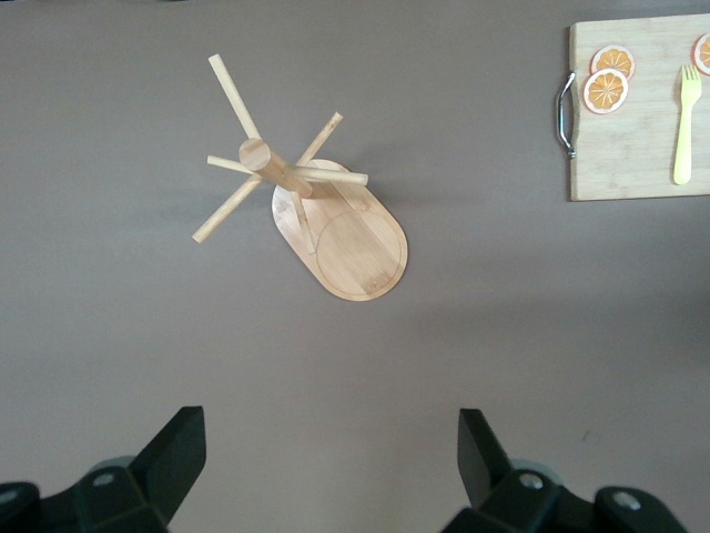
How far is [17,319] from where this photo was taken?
625 millimetres

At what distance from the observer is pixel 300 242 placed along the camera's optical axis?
23.90 inches

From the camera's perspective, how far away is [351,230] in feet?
1.985

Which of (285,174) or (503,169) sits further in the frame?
(503,169)

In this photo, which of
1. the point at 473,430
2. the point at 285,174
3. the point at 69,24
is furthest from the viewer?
the point at 69,24

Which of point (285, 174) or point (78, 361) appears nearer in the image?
point (285, 174)

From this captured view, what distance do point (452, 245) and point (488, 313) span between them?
113 mm

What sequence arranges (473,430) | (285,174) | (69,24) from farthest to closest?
(69,24) > (285,174) > (473,430)

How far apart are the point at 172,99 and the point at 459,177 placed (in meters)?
0.418

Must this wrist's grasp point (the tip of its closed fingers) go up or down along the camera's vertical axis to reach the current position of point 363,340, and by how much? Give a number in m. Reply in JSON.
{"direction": "down", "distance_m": 0.039}

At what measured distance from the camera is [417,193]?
2.004ft

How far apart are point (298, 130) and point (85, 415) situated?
0.528 m

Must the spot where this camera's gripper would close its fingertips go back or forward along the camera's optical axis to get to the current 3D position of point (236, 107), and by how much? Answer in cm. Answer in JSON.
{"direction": "forward", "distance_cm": 18.7}

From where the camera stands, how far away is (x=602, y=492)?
0.100 meters

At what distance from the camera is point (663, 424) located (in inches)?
25.27

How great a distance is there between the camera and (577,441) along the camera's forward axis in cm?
64.4

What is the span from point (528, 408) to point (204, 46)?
2.292 ft

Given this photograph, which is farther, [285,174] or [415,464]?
[415,464]

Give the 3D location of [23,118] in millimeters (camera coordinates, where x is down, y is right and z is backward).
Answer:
(-215, -471, -600)

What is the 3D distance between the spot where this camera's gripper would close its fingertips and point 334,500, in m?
0.567

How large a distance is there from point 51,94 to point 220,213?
44.0 centimetres

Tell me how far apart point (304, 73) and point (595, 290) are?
1.702ft

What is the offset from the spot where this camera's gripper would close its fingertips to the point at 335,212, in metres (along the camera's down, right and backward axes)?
(-0.144, -0.022, -0.438)

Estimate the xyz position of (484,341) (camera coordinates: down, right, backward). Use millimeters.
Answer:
(103, 184, -630)

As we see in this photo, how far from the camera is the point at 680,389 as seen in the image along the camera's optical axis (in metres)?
0.637

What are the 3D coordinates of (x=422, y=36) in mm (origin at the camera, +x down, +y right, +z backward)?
(-325, 88, -591)

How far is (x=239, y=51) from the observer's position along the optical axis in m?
0.593
